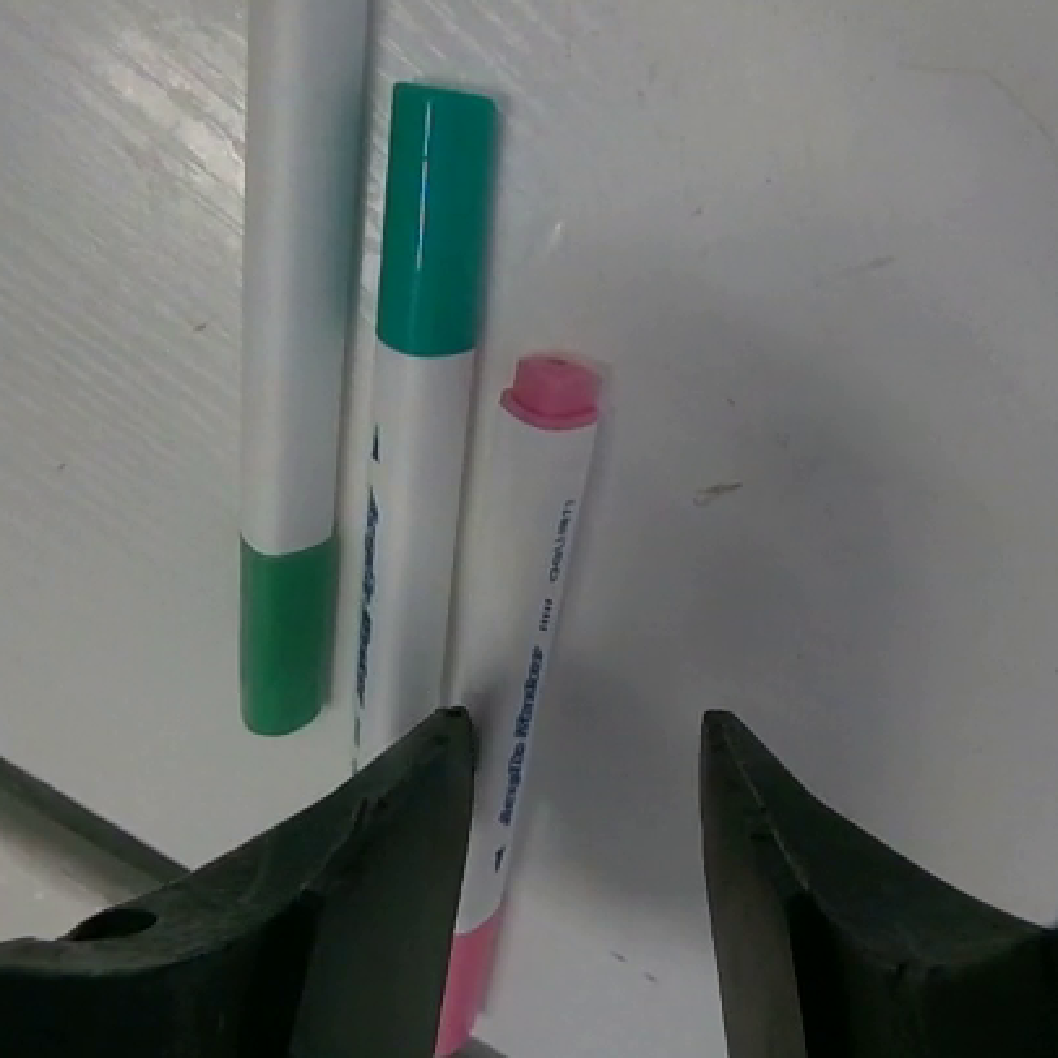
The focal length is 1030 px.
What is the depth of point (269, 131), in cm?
12.1
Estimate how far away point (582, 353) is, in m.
0.136
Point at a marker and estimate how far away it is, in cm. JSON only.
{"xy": [436, 204], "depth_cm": 12.2}
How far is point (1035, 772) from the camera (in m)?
0.164
